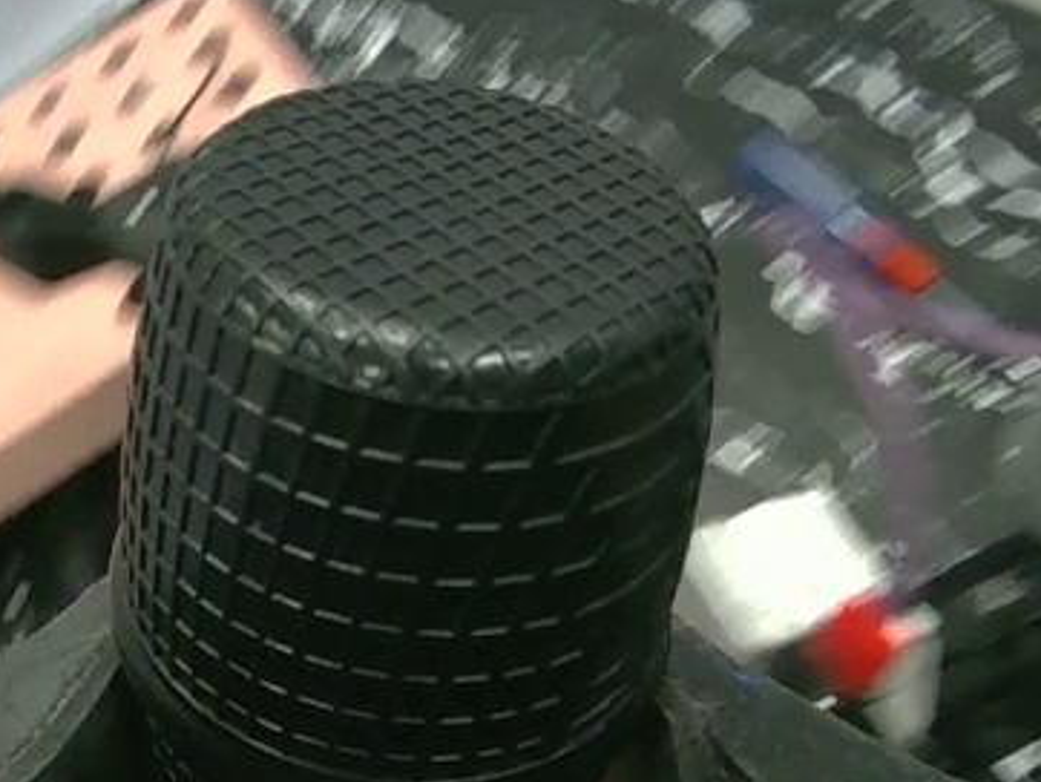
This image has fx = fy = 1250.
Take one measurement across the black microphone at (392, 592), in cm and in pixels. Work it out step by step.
True size ~ 4.2 cm
Edges: (116, 558), (664, 626)
Size in pixels = sqrt((664 - 116)**2 + (626 - 558)**2) = 552 px
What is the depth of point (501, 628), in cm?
8.4
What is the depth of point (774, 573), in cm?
32.1
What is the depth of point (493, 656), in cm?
8.5
